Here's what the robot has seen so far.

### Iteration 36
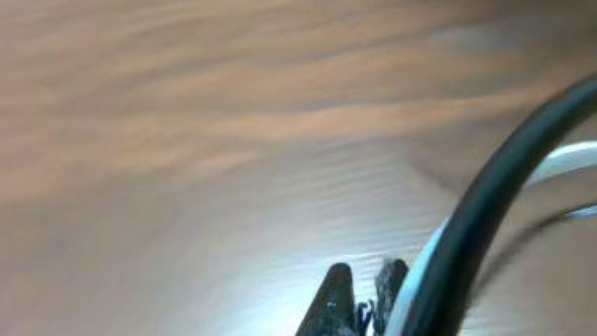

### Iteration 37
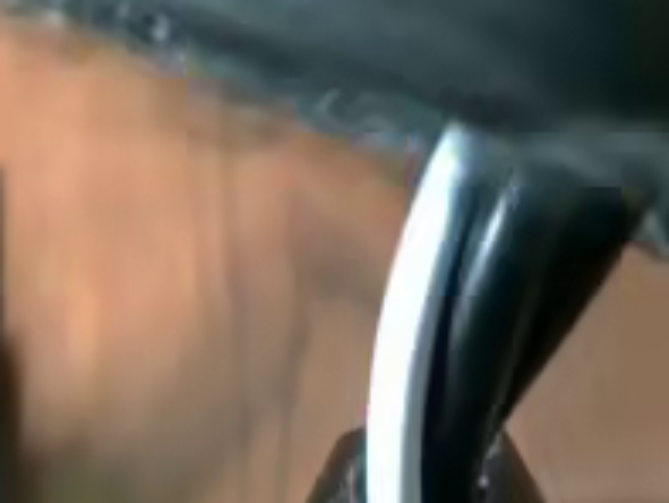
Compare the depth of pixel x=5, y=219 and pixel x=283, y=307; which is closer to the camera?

pixel x=283, y=307

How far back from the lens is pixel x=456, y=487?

about 7.8cm

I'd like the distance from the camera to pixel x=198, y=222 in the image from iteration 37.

about 50.2cm

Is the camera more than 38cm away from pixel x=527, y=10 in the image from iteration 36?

no

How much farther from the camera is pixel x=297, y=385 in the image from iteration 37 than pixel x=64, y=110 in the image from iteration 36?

13.6cm

